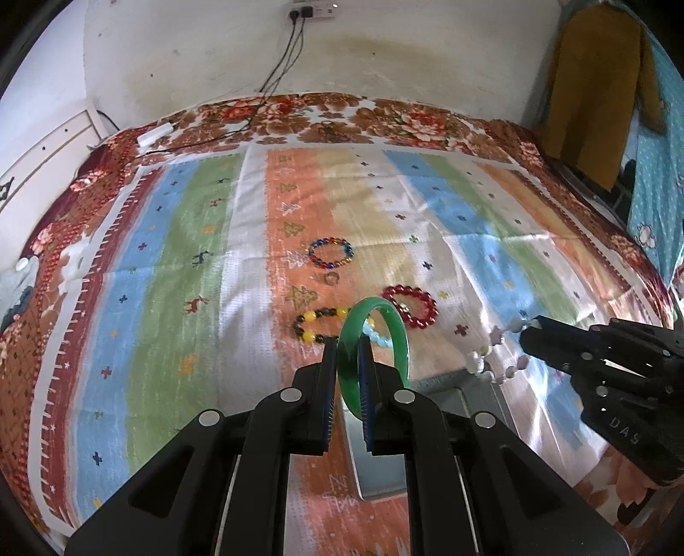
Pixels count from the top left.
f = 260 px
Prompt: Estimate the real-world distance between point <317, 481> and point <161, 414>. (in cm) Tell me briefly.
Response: About 17.4 centimeters, straight-line.

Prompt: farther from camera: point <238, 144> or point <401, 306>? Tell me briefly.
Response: Point <238, 144>, it's more distant.

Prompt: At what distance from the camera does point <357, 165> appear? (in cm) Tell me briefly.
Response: 59.0 centimeters.

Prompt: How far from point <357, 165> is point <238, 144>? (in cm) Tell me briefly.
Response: That's roughly 36.0 centimeters.

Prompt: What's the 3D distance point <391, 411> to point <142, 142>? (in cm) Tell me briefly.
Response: Roughly 105.5 centimeters in a straight line.

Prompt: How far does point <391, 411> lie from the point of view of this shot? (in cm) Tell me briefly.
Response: Approximately 7.0 centimeters.

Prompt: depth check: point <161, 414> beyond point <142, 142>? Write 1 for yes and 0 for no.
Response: 0

